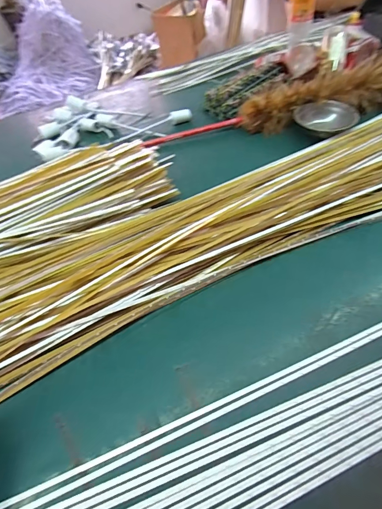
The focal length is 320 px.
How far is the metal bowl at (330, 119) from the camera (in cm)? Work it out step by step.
Edge pixels: (295, 123), (358, 112)
Physical size ≈ 14.0 cm
Size in pixels = √((358 − 295)² + (123 − 112)²) = 64 px
Depth = focal length × physical size ÷ size in pixels = 320 × 14.0 ÷ 64 = 70.0 cm
